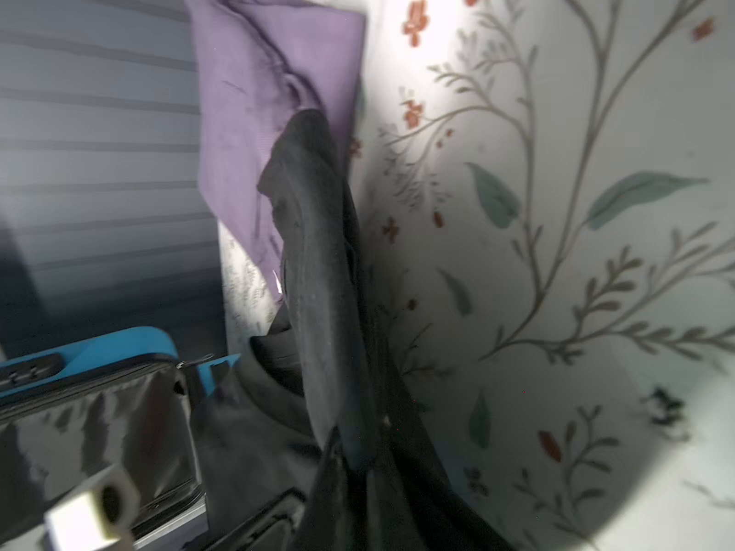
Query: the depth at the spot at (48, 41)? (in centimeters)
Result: 36.2 cm
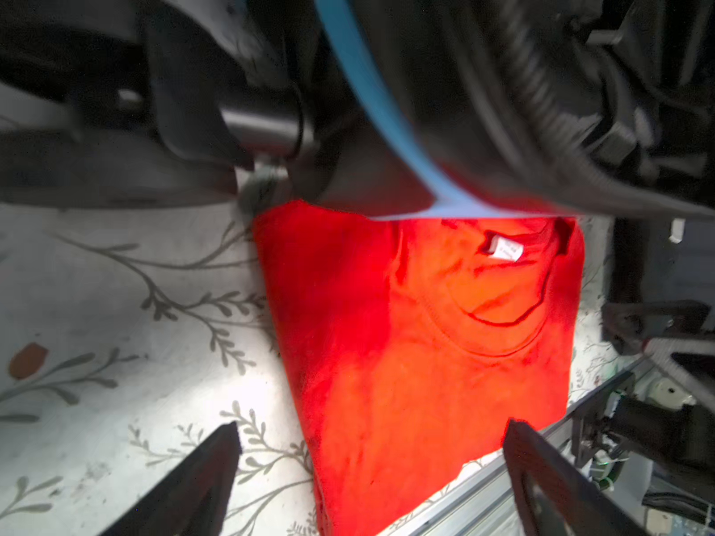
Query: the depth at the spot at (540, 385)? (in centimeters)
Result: 24.1 cm
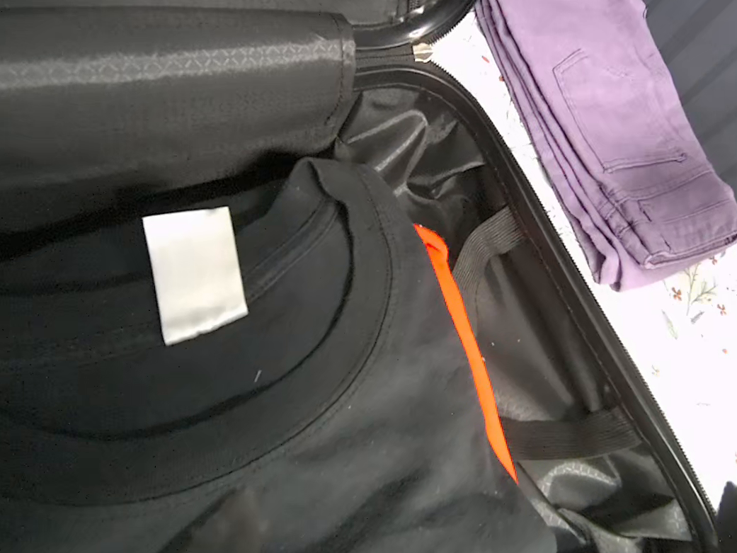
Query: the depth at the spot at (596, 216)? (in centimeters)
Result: 38.2 cm
